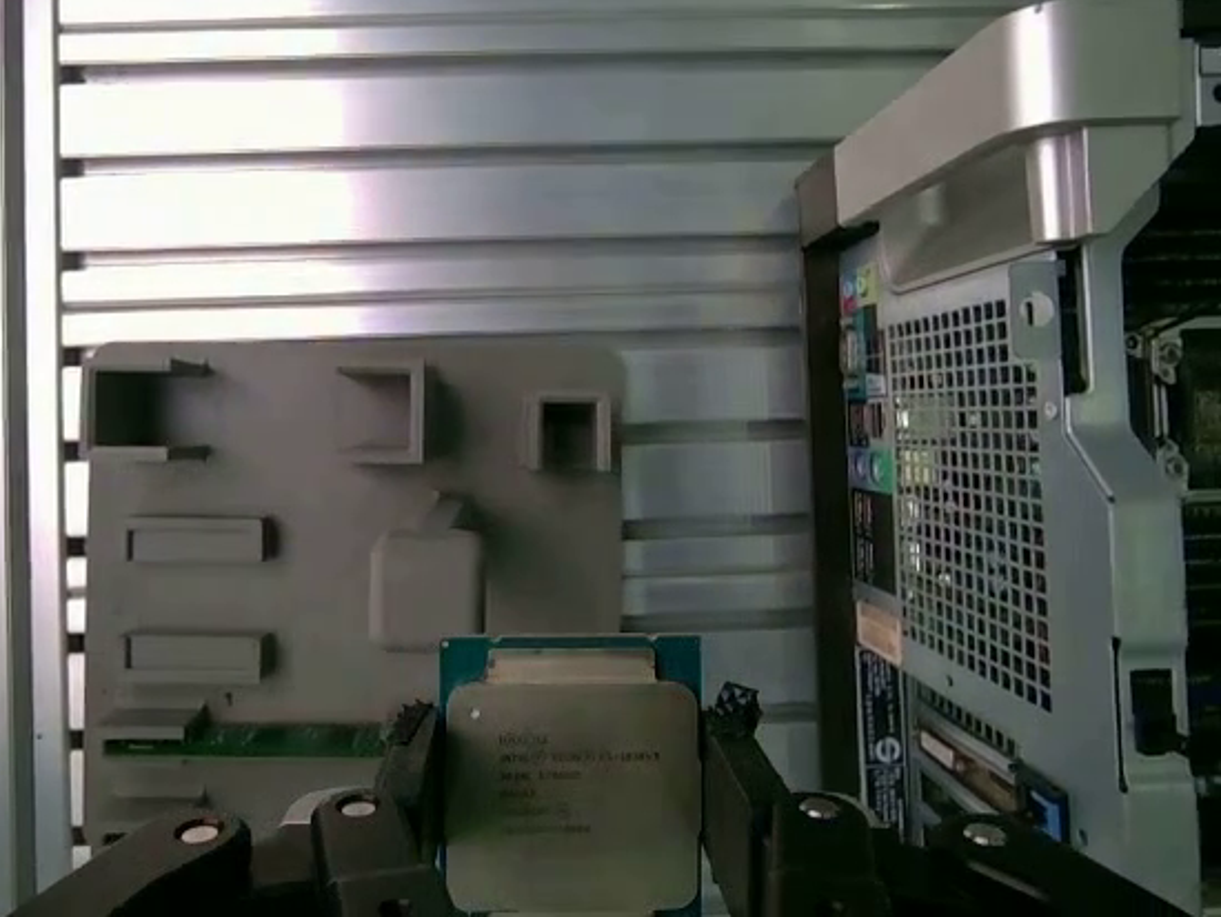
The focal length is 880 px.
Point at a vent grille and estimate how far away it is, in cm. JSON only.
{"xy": [966, 400], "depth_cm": 26.4}
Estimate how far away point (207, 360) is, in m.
0.363
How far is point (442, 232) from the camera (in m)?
0.371
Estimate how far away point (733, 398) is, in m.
0.372
